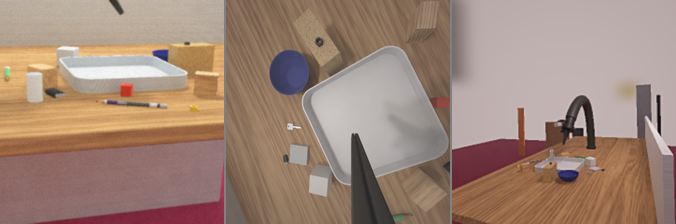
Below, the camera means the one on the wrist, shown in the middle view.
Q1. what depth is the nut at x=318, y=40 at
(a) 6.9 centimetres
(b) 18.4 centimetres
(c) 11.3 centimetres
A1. (b)

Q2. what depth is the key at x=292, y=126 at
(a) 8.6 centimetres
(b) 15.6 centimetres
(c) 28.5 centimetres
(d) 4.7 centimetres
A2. (c)

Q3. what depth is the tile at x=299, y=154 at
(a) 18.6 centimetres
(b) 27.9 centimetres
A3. (b)

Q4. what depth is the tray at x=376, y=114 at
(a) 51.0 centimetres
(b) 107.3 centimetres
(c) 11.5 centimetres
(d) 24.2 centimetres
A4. (d)

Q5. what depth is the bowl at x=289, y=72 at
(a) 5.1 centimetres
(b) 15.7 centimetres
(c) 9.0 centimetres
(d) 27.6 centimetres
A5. (d)

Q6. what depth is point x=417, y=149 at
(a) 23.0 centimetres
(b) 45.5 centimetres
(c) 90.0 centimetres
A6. (a)

